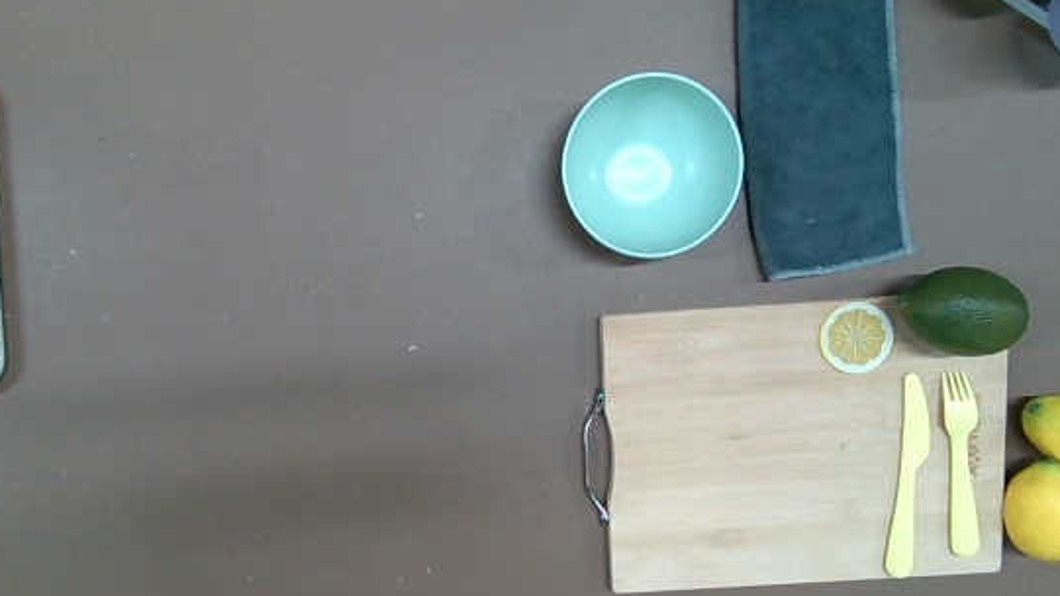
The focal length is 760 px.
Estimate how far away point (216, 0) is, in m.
0.594
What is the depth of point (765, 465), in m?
0.628
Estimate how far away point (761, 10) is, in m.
0.585
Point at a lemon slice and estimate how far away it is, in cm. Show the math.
Pixel: (857, 332)
Opposite edges: (819, 338), (892, 338)
Apparent size = 892 - 819 = 73 px
True size ≈ 5.9 cm
Depth = focal length · true size / apparent size = 760 · 5.9 / 73 = 61.4 cm
